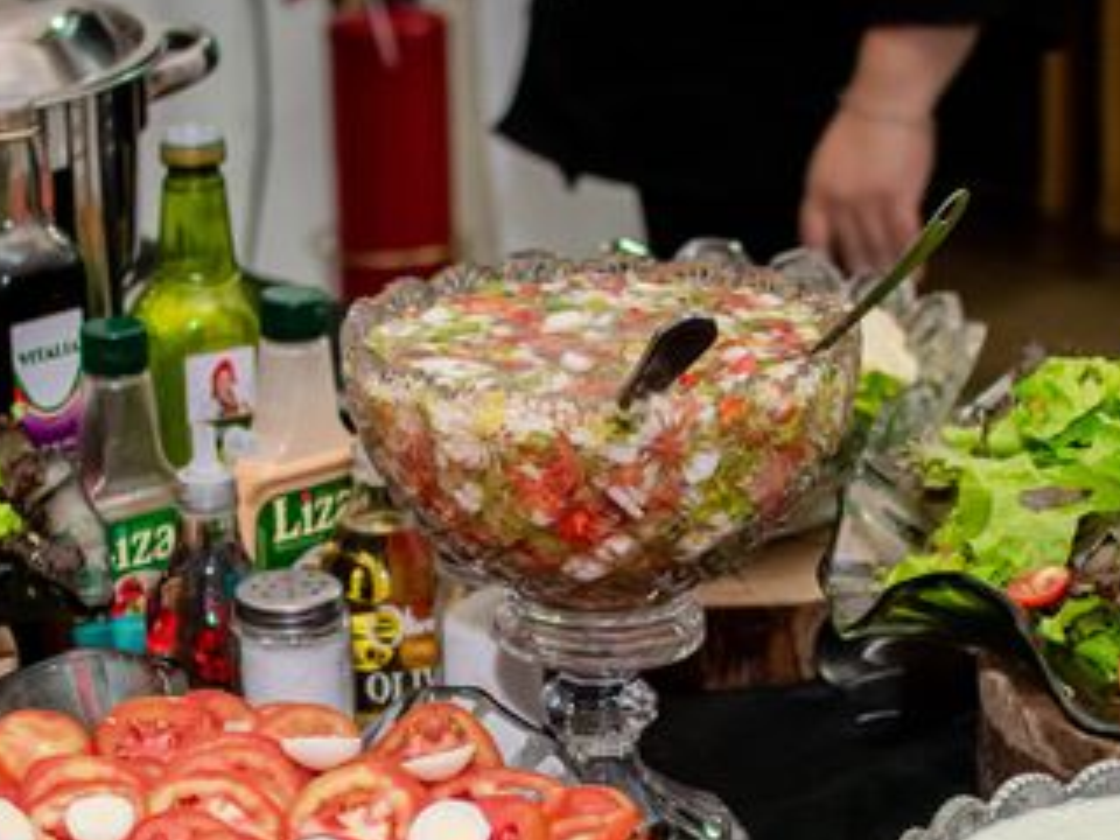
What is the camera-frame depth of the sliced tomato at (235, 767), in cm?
141.1
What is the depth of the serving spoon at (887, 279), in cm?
142.7
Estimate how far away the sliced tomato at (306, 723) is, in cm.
145.9
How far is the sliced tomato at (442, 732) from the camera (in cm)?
142.4
